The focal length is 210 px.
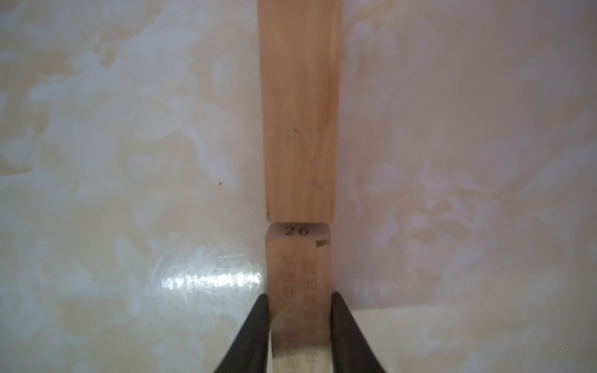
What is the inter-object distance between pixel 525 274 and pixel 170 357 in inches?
6.74

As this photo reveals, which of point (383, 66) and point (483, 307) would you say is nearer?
point (383, 66)

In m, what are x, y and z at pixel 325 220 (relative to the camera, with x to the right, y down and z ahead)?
(0.010, 0.011, 0.072)

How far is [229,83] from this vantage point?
0.251 ft

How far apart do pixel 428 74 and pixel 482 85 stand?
0.064 feet

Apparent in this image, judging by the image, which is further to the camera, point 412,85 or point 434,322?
point 434,322

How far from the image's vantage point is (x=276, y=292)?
7.8 cm

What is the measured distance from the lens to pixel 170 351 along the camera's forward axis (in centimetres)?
10.7

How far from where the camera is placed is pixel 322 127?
6.5cm

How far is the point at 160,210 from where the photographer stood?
8.9 centimetres

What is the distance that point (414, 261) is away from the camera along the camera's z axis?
0.295ft

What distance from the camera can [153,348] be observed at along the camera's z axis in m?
0.11

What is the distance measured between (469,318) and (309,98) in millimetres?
115

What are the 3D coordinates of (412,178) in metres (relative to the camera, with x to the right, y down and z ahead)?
(0.046, -0.003, 0.082)

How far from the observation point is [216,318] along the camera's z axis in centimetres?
10.1

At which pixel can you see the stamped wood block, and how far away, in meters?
(299, 258), 0.075 meters

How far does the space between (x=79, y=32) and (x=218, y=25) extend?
50mm

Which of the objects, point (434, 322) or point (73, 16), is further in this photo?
point (434, 322)
